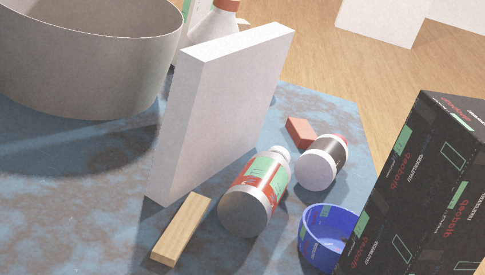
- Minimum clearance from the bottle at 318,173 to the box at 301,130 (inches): 0.4
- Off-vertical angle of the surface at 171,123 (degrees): 0
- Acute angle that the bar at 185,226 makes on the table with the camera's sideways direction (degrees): 75
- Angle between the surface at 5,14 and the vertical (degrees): 1
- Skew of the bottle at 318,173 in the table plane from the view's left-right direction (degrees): 64
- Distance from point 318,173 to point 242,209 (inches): 5.9
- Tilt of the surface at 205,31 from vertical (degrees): 31
